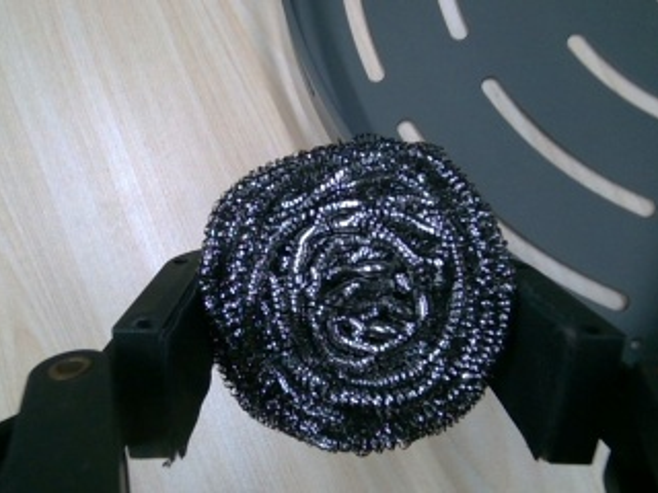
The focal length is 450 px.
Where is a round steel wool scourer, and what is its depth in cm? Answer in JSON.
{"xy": [358, 274], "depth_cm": 6.4}
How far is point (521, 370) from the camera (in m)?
0.075
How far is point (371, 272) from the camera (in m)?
0.063
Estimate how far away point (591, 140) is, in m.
0.186
